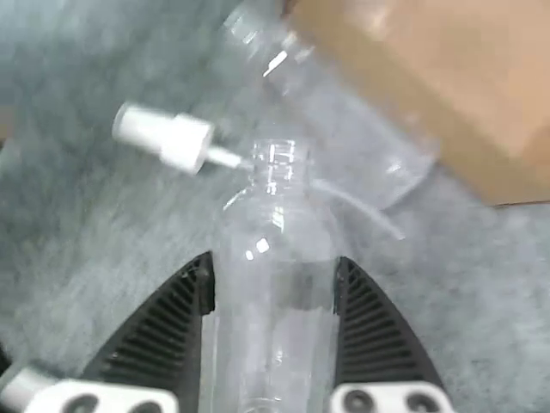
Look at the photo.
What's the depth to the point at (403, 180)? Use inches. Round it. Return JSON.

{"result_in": 8}

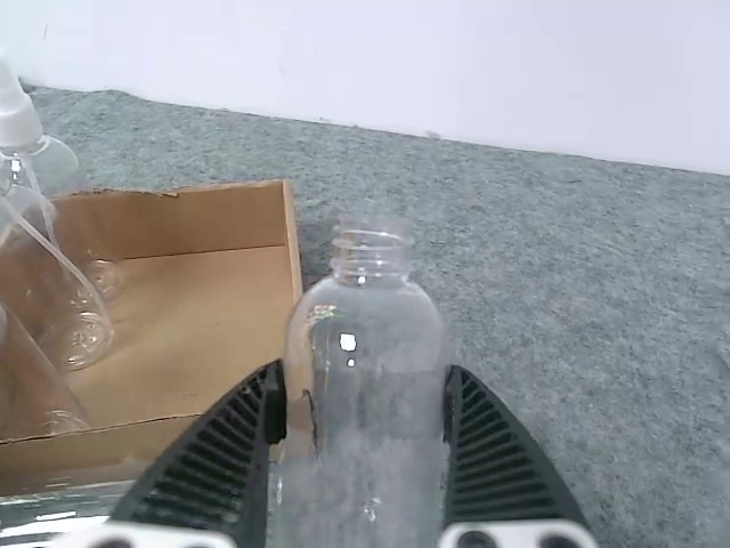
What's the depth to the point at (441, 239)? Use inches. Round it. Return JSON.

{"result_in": 11}

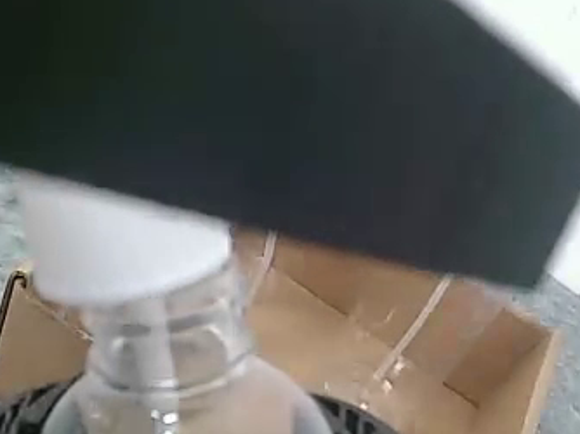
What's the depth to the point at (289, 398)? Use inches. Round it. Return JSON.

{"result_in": 4}

